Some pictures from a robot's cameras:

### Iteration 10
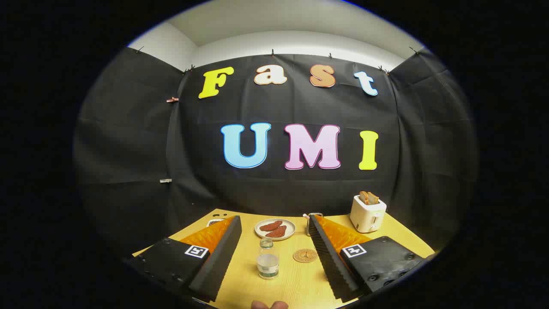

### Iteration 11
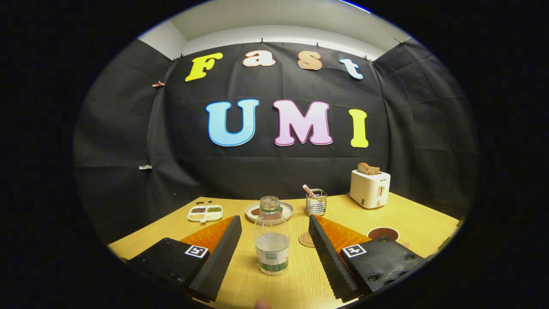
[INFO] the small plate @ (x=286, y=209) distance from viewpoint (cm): 57.0
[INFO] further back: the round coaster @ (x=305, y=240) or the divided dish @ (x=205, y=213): divided dish
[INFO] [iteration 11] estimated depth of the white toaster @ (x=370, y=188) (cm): 50.2
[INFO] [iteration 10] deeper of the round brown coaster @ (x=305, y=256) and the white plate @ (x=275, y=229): white plate
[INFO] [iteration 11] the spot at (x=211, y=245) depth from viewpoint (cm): 7.8
